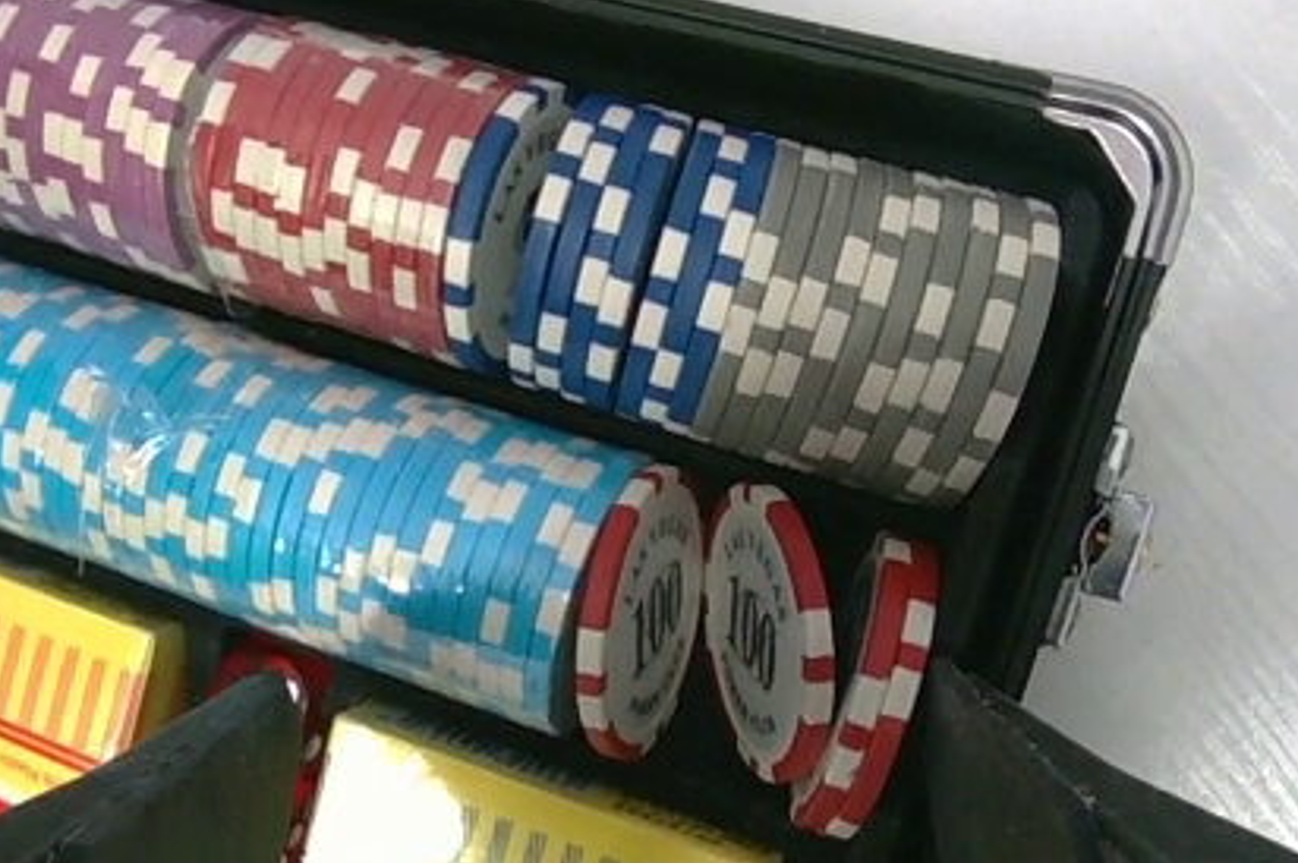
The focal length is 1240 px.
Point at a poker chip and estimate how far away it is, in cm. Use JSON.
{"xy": [770, 650], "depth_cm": 15.5}
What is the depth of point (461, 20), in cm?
16.6
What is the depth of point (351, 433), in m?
0.161
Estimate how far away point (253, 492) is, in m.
0.160
